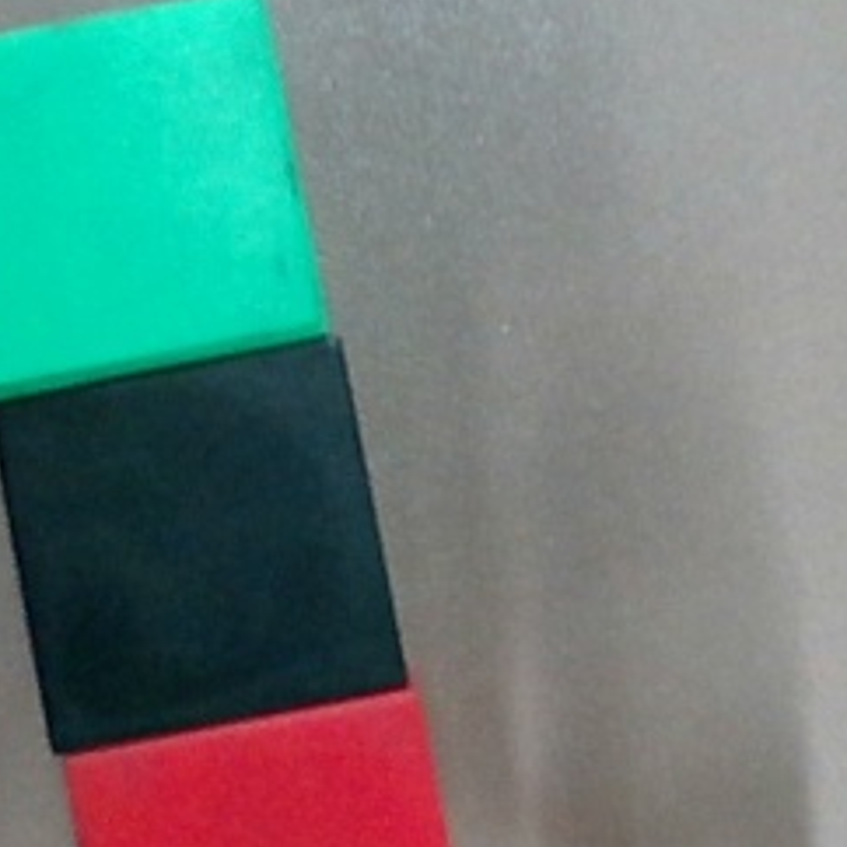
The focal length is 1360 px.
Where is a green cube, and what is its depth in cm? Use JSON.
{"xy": [117, 180], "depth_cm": 13.1}
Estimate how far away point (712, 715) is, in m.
0.164
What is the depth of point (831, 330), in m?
0.167
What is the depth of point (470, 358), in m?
0.167
